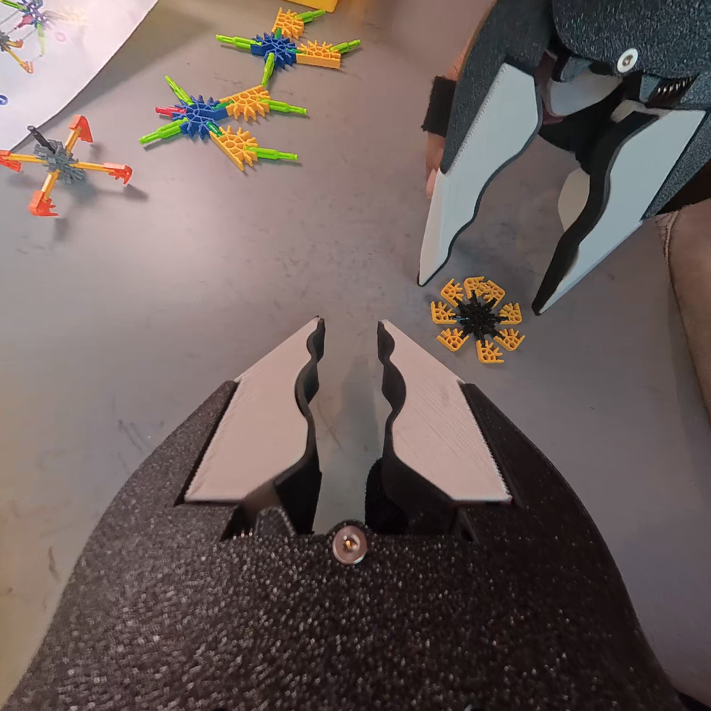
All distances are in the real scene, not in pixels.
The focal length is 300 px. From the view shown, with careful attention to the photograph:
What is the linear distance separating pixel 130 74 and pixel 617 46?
31.5cm

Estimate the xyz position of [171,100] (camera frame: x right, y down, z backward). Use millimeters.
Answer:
(-141, -195, -228)

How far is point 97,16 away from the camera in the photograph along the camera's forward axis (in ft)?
0.719

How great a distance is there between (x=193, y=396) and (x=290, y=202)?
0.145 meters

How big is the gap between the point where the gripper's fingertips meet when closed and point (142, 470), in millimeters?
105

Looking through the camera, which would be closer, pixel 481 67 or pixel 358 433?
pixel 481 67

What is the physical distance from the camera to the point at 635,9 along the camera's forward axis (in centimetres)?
9.7

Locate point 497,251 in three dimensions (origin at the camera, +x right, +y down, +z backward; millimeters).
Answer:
(104, -76, -217)

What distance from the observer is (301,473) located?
0.227 feet

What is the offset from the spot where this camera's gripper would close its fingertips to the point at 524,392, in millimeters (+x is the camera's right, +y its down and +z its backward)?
(104, 37, -31)

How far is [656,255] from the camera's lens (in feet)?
0.762

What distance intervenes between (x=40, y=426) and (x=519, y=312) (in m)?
0.277

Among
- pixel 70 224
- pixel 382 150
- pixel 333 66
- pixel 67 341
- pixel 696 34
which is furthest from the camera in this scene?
pixel 333 66

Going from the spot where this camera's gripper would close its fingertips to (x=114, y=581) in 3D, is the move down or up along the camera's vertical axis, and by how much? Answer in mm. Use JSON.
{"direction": "down", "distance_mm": 53}

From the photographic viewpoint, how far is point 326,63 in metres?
0.258

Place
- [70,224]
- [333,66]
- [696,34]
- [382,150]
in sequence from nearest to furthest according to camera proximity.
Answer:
[696,34] < [70,224] < [382,150] < [333,66]

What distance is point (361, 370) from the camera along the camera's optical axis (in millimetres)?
177

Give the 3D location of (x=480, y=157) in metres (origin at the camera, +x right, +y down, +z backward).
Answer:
(0.056, -0.089, -0.134)

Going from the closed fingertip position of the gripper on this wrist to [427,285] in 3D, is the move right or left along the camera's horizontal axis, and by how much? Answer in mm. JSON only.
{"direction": "right", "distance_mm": 49}

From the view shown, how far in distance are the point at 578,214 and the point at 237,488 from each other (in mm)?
206

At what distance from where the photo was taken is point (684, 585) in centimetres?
15.7

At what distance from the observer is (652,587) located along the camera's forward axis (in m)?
0.155

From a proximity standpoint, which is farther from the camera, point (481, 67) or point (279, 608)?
point (481, 67)

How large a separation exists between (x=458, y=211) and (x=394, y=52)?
249 mm

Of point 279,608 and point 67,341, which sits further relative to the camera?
point 67,341

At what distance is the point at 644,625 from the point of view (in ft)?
0.488

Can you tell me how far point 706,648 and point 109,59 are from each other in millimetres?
515
